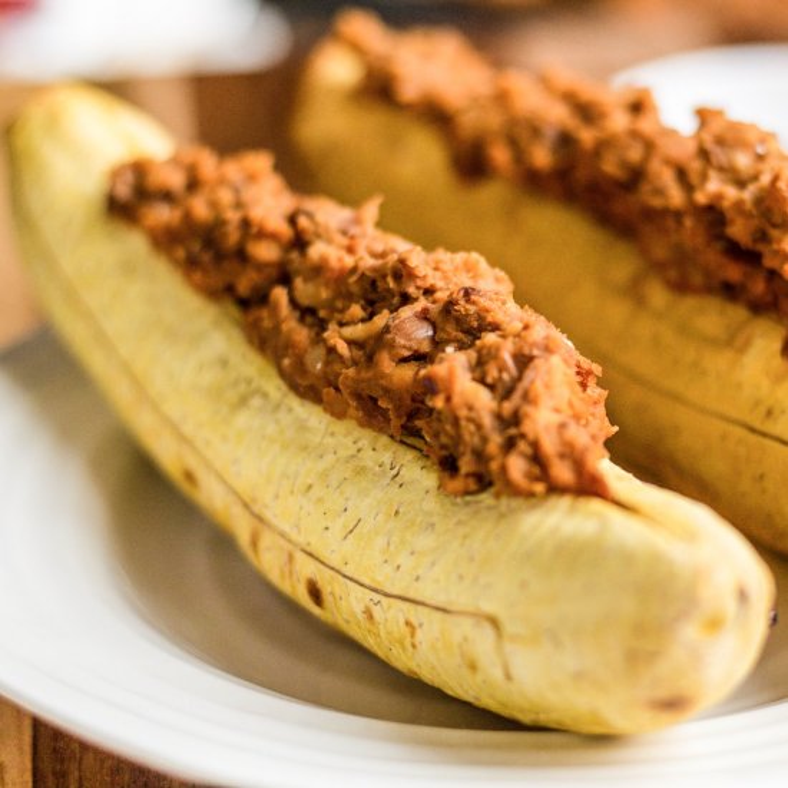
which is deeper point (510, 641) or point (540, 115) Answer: Point (540, 115)
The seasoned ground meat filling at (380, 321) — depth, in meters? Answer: 0.376 m
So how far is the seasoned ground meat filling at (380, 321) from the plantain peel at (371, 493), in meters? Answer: 0.034 m
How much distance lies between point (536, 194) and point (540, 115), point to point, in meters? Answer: 0.020 m
